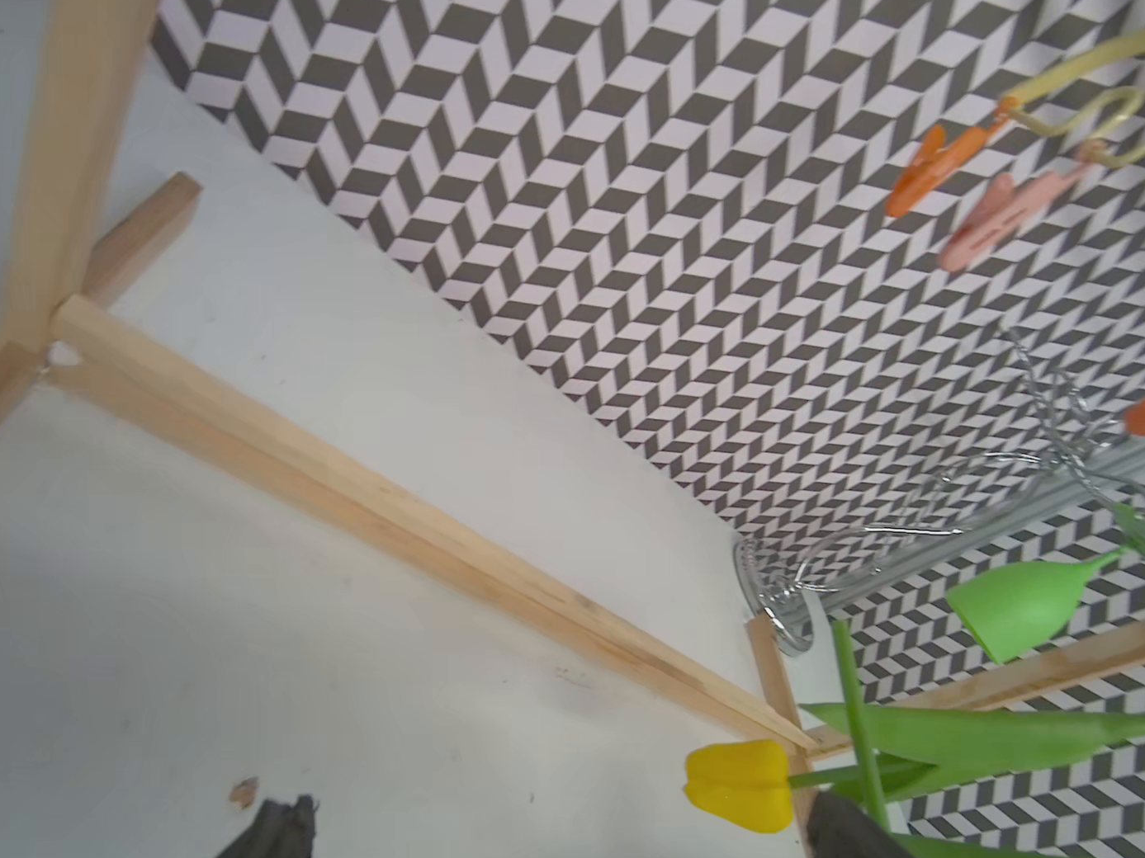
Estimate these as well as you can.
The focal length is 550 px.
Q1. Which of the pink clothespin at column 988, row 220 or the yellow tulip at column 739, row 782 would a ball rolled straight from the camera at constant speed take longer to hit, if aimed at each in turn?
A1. the pink clothespin

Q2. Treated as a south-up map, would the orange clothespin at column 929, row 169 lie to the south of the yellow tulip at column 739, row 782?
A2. yes

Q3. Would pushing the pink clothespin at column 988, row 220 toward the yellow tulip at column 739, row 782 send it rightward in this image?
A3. no

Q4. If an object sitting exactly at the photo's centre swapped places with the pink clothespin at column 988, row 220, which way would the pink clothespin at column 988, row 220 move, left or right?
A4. left

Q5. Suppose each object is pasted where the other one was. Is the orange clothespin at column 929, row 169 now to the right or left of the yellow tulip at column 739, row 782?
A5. left

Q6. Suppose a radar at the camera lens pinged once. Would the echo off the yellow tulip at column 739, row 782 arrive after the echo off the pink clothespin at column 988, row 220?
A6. no

